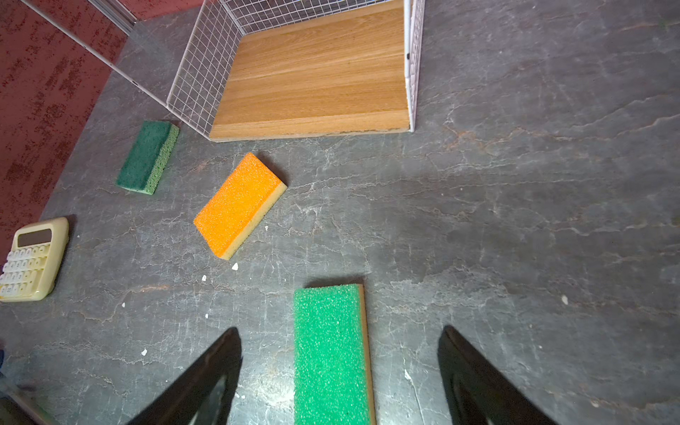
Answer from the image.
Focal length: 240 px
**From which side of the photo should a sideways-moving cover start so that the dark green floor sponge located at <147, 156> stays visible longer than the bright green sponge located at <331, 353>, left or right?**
Right.

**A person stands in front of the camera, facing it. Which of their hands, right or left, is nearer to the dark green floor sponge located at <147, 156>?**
Right.

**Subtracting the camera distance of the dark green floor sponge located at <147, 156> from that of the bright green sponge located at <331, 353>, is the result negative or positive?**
Negative.

